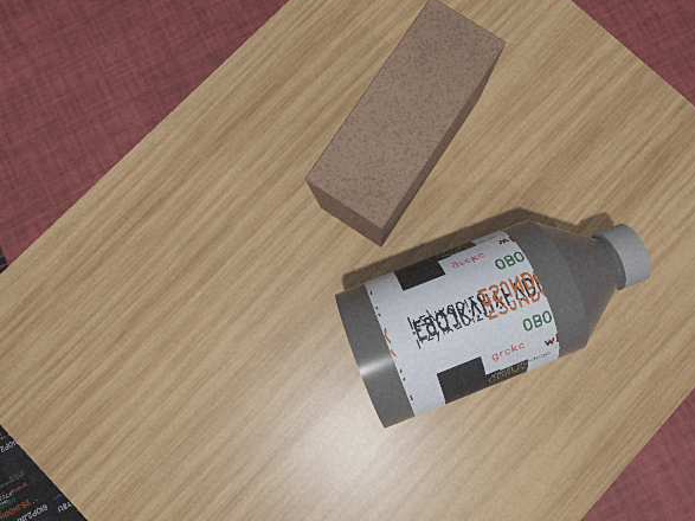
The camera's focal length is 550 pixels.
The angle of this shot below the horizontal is 84 degrees.
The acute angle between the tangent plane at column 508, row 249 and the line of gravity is 47 degrees.
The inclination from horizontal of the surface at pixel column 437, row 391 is 45 degrees.
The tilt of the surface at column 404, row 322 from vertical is 73 degrees.
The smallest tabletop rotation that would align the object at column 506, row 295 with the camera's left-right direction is 21 degrees.
